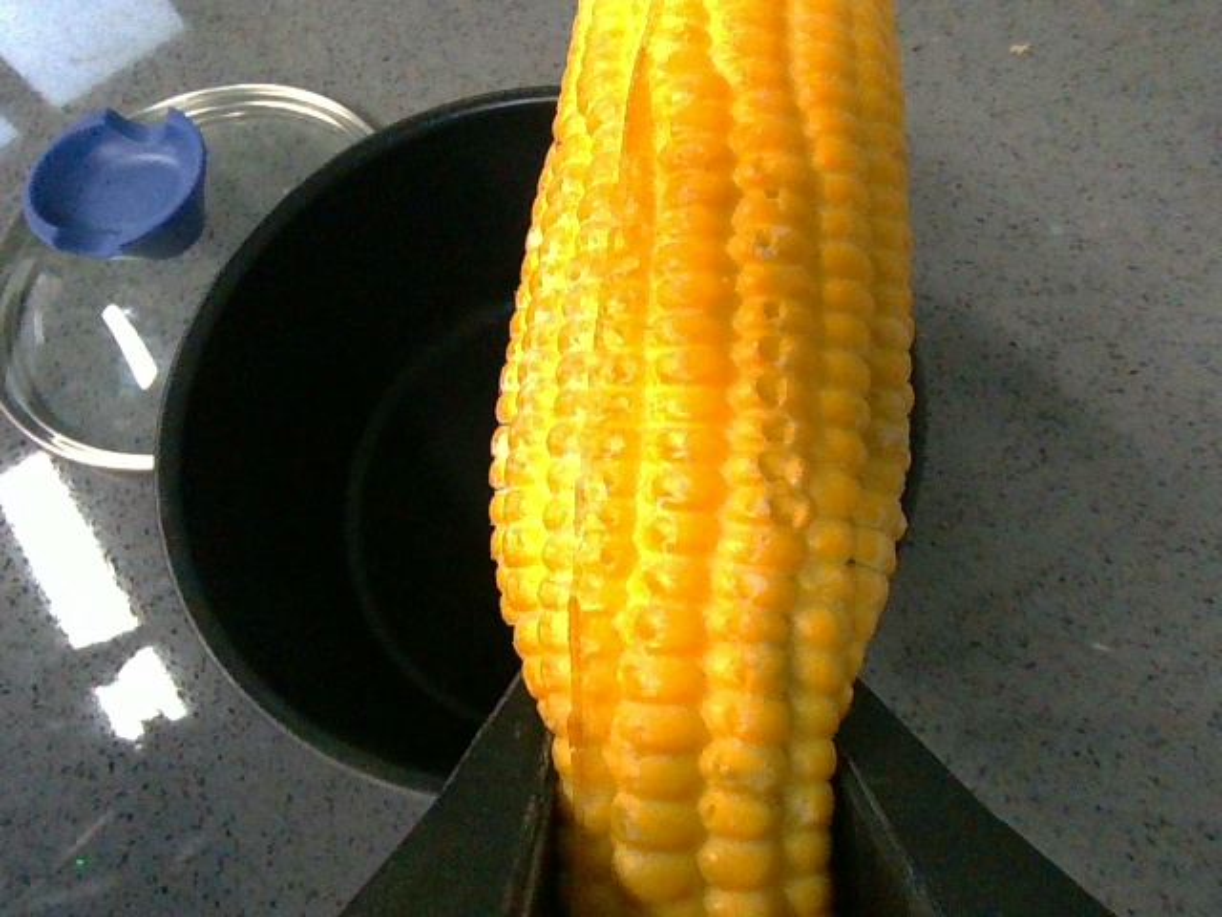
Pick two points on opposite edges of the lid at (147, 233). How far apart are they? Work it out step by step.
Actual span: about 16.4 cm
Edges: (21, 426), (245, 85)
Span in the image = sqrt((245 - 21)^2 + (426 - 85)^2) = 408 px
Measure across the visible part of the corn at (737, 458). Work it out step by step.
Actual span: about 4.6 cm
Edges: (493, 458), (907, 458)
Span in the image = 907 - 493 = 414 px
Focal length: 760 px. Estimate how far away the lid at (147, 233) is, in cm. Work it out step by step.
Depth = focal length * actual span / span in the image = 760 * 16.4 / 408 = 30.5 cm
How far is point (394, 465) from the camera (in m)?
0.251
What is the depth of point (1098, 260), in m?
0.263
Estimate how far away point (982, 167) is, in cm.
28.1
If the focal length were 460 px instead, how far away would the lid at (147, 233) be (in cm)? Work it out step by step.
Depth = focal length * actual span / span in the image = 460 * 16.4 / 408 = 18.5 cm
